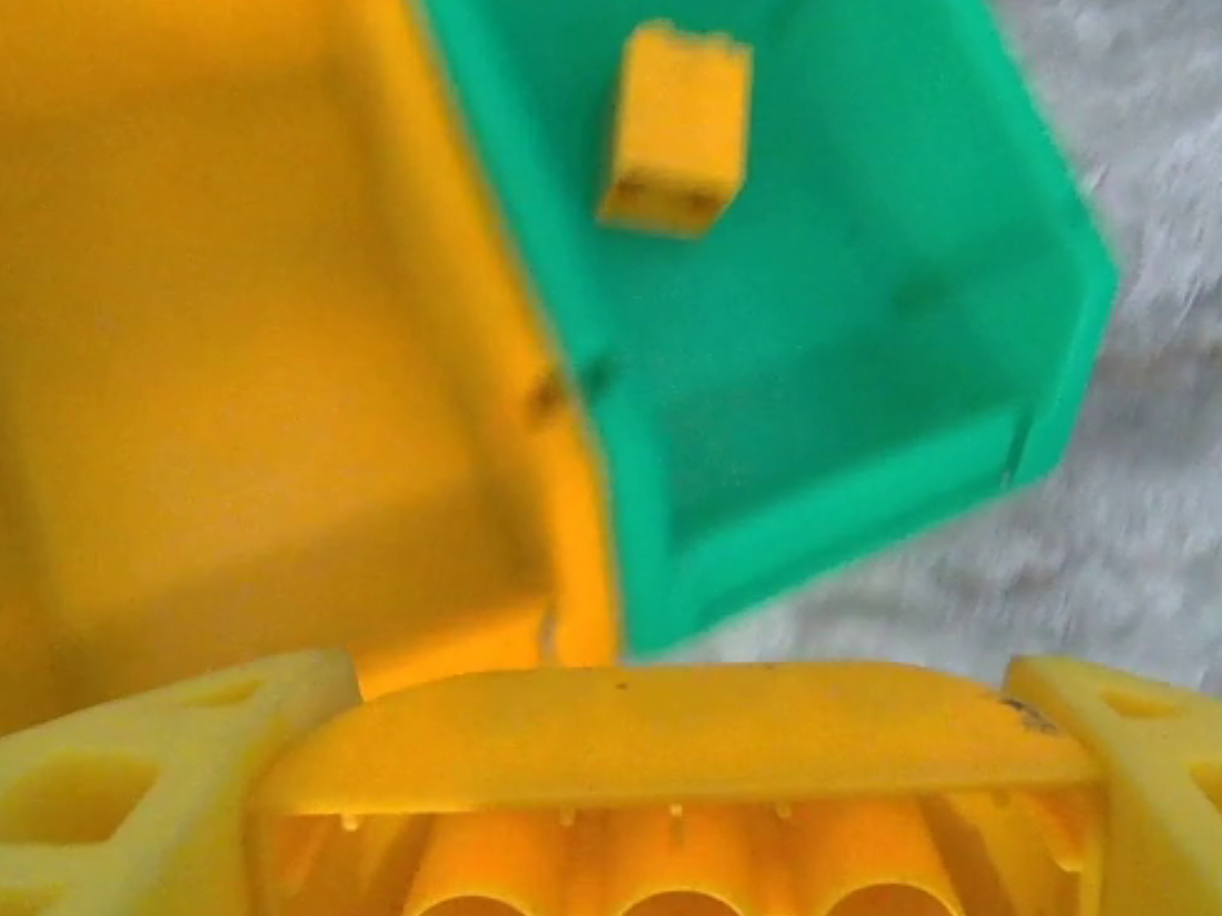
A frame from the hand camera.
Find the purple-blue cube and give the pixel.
There isn't a purple-blue cube in this view.

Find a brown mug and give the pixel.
I don't see any brown mug in this image.

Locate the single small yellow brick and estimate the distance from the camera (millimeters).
column 678, row 123, 240 millimeters

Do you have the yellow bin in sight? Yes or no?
Yes.

